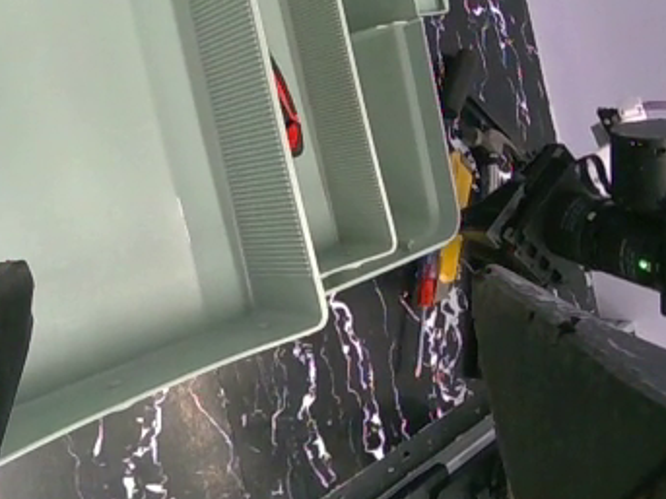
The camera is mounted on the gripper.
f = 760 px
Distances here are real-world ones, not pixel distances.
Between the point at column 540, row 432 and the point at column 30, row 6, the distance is 23.4 centimetres.
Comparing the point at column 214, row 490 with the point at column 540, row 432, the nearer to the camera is the point at column 540, row 432.
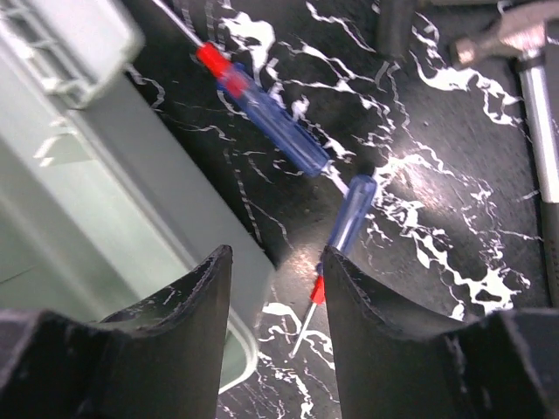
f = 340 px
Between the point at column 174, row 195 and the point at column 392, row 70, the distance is 16.5 centimetres.
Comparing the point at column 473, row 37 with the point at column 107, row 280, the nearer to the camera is the point at column 473, row 37.
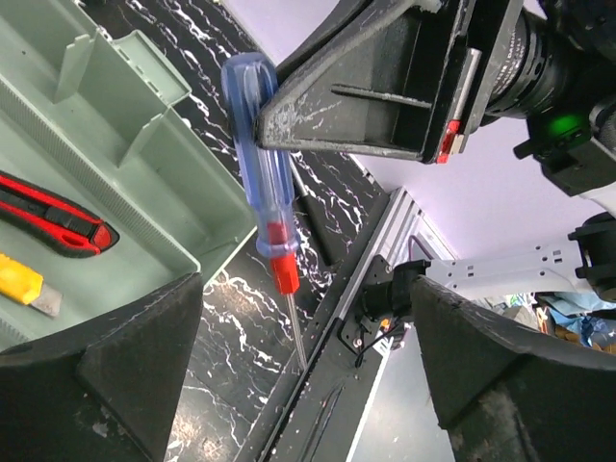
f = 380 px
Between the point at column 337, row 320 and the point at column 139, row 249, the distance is 37.0 centimetres.
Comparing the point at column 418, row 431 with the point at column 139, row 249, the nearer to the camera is the point at column 139, row 249.
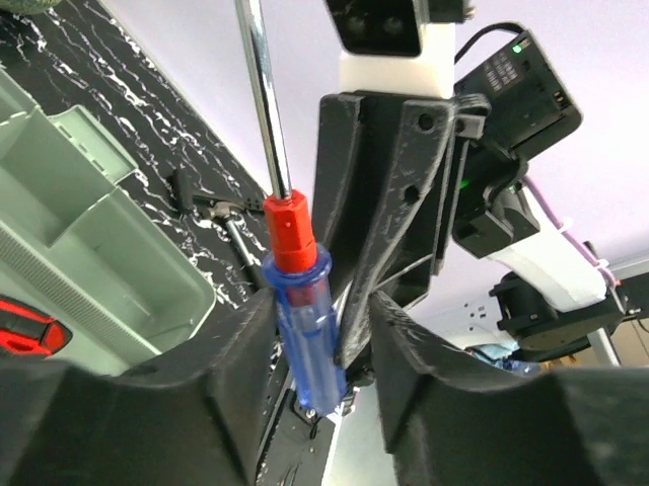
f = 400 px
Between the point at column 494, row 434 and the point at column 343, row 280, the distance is 14.9 centimetres.
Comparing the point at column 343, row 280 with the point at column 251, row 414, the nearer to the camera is the point at column 251, row 414.
